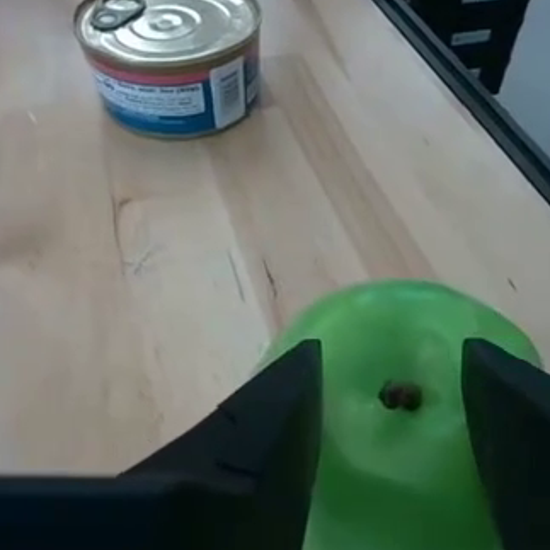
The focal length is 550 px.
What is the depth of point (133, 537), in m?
0.04
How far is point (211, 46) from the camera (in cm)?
24.3
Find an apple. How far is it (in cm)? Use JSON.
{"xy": [399, 504], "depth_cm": 10.0}
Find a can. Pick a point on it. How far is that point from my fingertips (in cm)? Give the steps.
Where the fingertips would meet: pixel (396, 359), depth ≈ 11.0 cm
Can: pixel (167, 26), depth ≈ 25.3 cm
Forward = object depth - fingertip depth = 25.3 - 11.0 = 14.3 cm
Right of the fingertips ≈ -9.2 cm
Down from the fingertips ≈ -12.8 cm
Distance = √(forward² + right² + down²) = √(14.3² + (-9.2)² + (-12.8)²) = 21.3 cm
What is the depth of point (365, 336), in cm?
12.3
